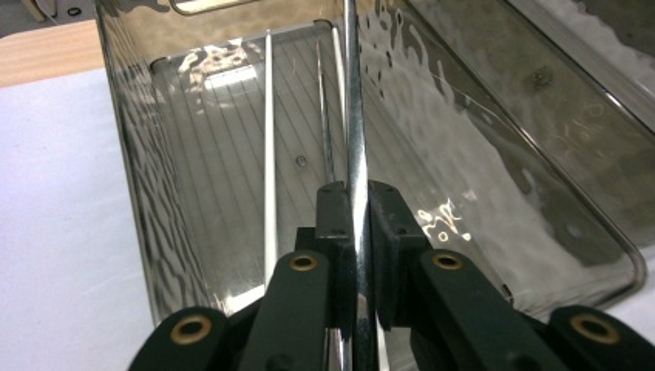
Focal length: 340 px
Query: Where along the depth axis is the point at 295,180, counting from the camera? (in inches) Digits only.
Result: 8.2
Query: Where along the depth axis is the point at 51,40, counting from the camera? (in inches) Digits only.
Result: 11.5
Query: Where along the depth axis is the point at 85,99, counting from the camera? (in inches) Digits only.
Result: 9.2
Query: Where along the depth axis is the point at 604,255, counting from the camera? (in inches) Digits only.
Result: 4.8
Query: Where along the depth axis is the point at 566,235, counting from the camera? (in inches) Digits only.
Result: 5.4
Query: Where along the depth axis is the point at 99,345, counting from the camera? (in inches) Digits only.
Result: 6.3
